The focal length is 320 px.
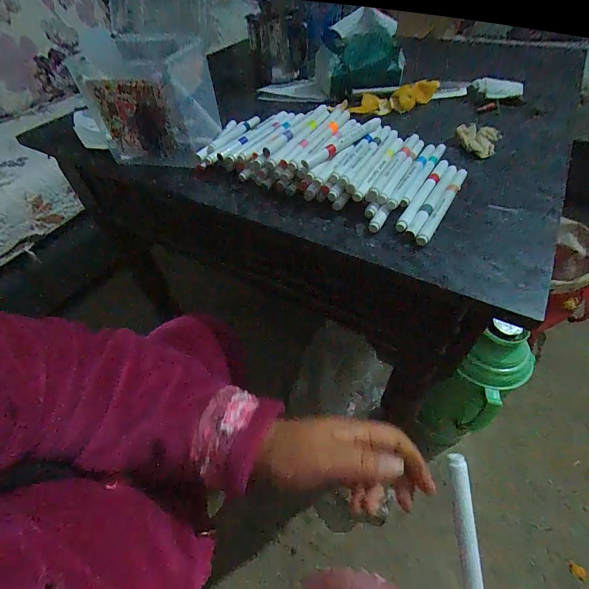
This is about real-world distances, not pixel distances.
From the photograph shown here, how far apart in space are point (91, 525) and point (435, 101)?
28.26 inches

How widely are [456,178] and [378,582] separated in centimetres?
39.3

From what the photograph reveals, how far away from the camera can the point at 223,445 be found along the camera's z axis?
0.845 ft

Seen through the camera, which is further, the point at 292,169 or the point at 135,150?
the point at 135,150

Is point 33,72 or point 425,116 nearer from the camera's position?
point 425,116

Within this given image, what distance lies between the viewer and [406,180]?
342 mm

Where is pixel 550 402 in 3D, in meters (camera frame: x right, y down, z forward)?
(0.649, 0.273, 0.800)

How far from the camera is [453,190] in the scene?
0.34 m

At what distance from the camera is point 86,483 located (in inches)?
10.42

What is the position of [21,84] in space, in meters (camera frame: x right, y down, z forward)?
(-0.960, -0.738, 1.108)

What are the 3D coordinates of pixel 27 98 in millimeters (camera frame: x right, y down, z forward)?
(-948, -696, 1121)

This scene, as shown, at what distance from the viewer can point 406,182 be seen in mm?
340

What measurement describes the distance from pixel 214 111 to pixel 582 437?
1.03 meters

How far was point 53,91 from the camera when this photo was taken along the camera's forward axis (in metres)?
1.16

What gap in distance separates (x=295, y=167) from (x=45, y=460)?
354 mm

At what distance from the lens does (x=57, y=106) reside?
117.1cm

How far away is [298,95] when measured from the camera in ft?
1.98

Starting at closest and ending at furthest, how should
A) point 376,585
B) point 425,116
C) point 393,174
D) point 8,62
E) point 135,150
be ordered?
1. point 376,585
2. point 393,174
3. point 135,150
4. point 425,116
5. point 8,62

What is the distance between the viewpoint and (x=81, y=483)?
263 mm

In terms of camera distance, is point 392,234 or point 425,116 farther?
point 425,116

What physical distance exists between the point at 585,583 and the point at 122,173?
3.481 feet

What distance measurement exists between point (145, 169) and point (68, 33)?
118.1cm

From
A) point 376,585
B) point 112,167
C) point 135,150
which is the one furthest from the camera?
point 112,167
